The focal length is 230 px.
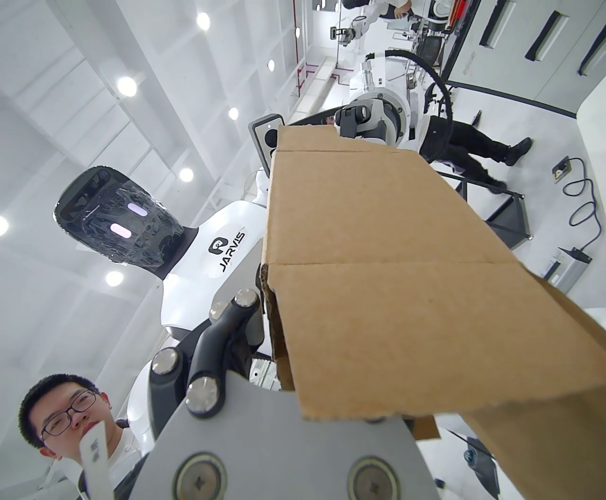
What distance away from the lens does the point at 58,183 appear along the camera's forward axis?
3.022 metres

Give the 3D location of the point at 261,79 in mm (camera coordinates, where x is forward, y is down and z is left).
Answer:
(5033, -3763, 819)

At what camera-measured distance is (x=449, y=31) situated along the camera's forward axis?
0.691 meters

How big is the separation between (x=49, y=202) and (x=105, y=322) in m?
2.268

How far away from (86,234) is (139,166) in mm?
4363

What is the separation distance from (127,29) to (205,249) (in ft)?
15.461

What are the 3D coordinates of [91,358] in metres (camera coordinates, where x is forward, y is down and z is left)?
(3.945, 2.033, 3.724)

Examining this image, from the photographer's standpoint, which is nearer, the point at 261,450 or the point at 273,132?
the point at 261,450

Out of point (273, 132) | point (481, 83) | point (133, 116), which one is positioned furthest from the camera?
point (133, 116)

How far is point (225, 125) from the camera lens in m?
4.756

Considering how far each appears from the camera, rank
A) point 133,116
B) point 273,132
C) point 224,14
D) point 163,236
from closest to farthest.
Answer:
point 273,132
point 163,236
point 133,116
point 224,14

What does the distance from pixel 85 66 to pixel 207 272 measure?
4.552 m

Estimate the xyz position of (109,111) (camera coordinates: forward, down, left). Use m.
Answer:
(3.301, -2.043, 2.861)

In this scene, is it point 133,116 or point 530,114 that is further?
point 133,116

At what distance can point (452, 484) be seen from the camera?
1217 millimetres

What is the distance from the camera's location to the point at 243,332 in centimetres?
8.1

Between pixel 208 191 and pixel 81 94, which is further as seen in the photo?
pixel 208 191

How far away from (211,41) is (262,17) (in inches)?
62.39

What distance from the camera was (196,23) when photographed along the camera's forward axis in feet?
12.606

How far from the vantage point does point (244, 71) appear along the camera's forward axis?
4.818m

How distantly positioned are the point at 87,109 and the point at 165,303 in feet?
14.276

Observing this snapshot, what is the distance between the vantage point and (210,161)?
4.619m

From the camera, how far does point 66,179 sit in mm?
3080
